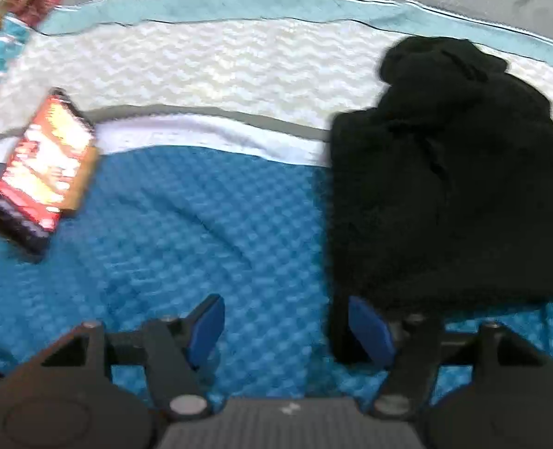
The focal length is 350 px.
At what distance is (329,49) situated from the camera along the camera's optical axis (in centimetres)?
40.4

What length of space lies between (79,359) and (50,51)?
0.604 metres

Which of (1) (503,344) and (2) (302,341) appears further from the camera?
(2) (302,341)

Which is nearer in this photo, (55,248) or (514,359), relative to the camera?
(514,359)

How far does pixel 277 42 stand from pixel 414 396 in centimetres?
44.4

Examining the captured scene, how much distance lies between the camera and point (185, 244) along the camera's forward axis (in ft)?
0.797

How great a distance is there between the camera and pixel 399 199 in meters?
0.215

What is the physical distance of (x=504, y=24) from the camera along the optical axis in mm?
452

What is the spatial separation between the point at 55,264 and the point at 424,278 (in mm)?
266

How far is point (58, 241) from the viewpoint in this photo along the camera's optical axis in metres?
0.247

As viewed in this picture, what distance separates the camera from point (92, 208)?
0.874ft

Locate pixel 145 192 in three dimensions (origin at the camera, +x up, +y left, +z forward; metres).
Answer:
(0.026, 0.106, 0.266)

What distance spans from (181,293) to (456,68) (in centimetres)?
26.5

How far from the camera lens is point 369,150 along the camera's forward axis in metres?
0.233

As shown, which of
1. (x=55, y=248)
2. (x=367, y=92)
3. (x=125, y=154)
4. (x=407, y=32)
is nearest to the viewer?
(x=55, y=248)

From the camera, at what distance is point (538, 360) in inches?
2.52

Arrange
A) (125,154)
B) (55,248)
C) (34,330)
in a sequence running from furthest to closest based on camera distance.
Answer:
(125,154) > (55,248) > (34,330)

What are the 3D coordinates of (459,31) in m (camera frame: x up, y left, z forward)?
(0.325, -0.305, 0.454)

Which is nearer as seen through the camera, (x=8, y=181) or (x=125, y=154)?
(x=8, y=181)

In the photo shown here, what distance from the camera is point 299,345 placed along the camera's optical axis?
0.665 feet

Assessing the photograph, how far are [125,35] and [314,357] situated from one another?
20.56 inches

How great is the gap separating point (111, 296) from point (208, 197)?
0.107 meters

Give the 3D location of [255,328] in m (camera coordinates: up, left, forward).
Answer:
(-0.065, 0.013, 0.208)
